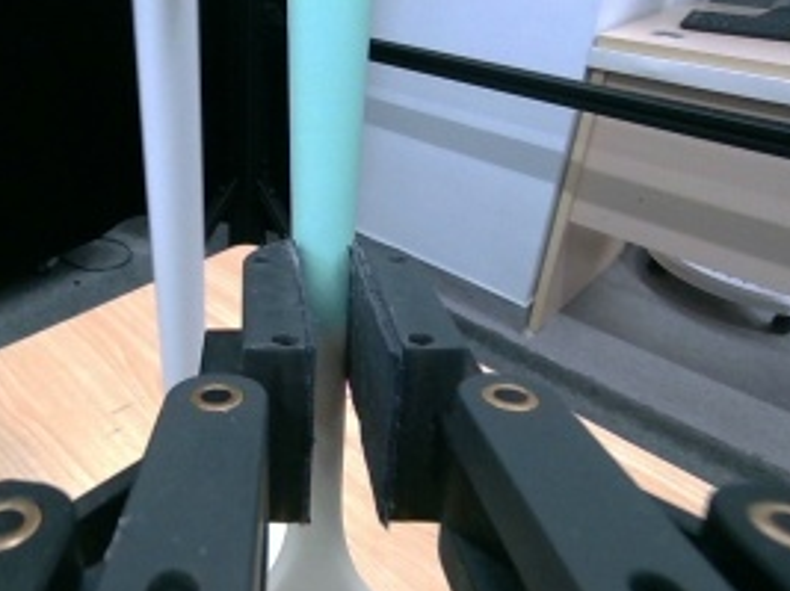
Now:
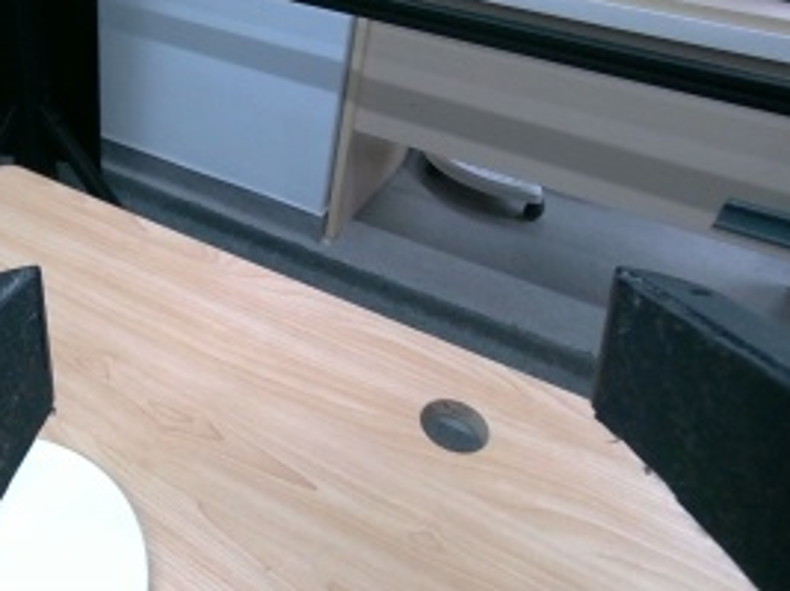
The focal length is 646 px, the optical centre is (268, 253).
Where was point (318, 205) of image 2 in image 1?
[522, 295]
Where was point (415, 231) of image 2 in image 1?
[633, 333]
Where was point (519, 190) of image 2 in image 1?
[767, 299]
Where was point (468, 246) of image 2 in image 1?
[698, 356]
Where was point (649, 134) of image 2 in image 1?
out of view
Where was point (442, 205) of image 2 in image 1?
[666, 306]
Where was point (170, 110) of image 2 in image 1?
[376, 189]
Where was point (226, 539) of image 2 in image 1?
out of view
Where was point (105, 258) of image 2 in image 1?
hidden
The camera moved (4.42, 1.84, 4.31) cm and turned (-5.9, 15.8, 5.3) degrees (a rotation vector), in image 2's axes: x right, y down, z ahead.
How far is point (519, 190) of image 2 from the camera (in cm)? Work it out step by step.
In image 1: (767, 299)
Lens distortion: small
Without the rotation = (767, 299) rotated by (5.9, -15.8, -5.3) degrees = (527, 198)
Disparity in x = 527 - 519 = 8 px, too small to triangulate
Estimated depth ~ 176.8 cm
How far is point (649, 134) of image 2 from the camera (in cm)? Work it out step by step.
In image 1: out of view, so can't triangulate
Estimated depth ~ 120.1 cm
